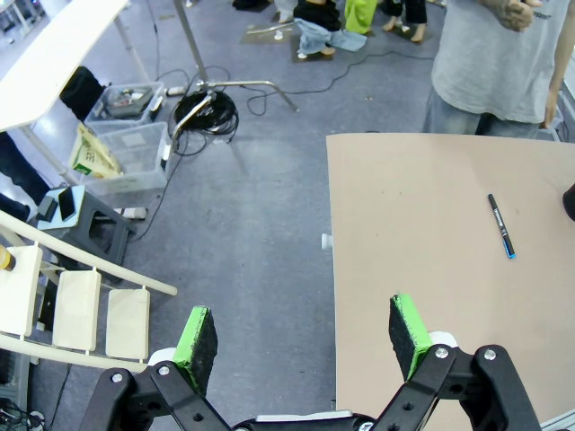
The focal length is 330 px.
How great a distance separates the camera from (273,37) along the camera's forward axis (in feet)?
7.367

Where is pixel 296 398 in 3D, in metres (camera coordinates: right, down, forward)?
(0.039, 0.716, 1.176)

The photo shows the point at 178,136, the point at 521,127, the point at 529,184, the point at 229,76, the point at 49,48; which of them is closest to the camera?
the point at 529,184

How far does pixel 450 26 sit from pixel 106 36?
3.535m

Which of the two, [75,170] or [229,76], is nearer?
[75,170]

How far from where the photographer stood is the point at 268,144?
5.800 feet

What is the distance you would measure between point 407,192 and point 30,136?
1.392 m

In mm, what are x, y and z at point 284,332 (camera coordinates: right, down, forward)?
(-12, 471, 1307)

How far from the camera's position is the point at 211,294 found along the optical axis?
4.616 ft

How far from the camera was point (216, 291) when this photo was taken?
1.414 metres

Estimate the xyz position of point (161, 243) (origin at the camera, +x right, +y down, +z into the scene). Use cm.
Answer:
(-63.1, 11.9, 154.8)

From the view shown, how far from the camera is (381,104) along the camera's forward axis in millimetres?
1833

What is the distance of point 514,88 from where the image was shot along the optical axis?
60.0cm

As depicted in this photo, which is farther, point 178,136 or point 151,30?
point 151,30

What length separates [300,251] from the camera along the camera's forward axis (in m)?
1.464

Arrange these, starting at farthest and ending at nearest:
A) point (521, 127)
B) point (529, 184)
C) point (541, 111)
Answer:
point (521, 127) → point (541, 111) → point (529, 184)

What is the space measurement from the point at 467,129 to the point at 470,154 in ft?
0.865

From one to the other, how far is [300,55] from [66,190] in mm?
1712

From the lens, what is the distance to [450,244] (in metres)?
0.509

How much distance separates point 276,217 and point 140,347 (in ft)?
2.791

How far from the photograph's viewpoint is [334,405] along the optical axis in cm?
114.5

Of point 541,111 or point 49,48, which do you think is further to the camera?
point 49,48

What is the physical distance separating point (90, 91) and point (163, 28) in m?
1.188
